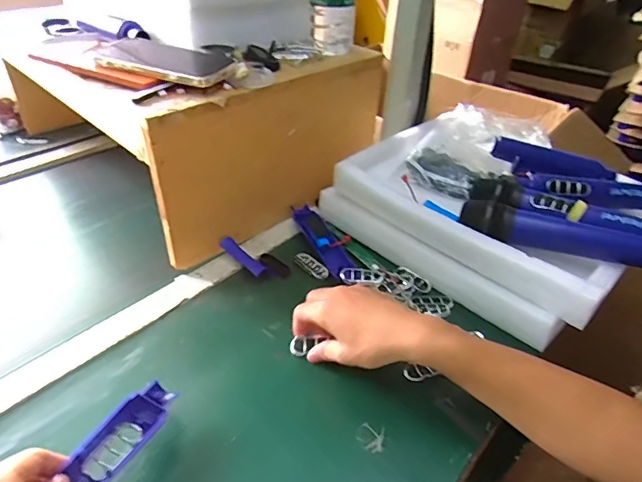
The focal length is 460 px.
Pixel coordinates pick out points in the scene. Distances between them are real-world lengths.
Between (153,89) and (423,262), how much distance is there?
0.379 metres

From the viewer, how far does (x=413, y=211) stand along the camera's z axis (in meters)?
0.562

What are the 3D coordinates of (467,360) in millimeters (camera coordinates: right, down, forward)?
(125, 102, 389)

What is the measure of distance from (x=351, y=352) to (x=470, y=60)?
2016 millimetres

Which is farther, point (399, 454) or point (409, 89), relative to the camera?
point (409, 89)

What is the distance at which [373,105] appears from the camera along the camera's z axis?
725 millimetres

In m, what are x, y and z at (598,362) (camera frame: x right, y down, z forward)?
(0.616, 0.269, 1.016)

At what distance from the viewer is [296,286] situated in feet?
1.881

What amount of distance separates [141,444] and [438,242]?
376 mm

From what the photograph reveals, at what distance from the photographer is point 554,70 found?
234.8cm

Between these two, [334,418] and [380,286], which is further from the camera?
[380,286]

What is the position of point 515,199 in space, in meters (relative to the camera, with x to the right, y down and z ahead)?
(0.226, -0.048, 0.532)

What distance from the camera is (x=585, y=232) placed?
1.577ft

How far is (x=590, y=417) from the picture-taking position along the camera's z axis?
36.5cm

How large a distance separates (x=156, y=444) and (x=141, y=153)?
304mm

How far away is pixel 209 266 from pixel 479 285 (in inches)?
13.35

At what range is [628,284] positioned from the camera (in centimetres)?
81.7

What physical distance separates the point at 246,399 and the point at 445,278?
0.276 meters

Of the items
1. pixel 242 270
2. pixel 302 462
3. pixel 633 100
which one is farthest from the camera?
pixel 633 100

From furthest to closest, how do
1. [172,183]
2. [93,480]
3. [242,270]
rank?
[242,270] → [172,183] → [93,480]

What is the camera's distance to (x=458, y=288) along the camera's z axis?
0.553m

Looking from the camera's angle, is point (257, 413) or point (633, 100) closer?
point (257, 413)

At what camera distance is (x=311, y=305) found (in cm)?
45.4
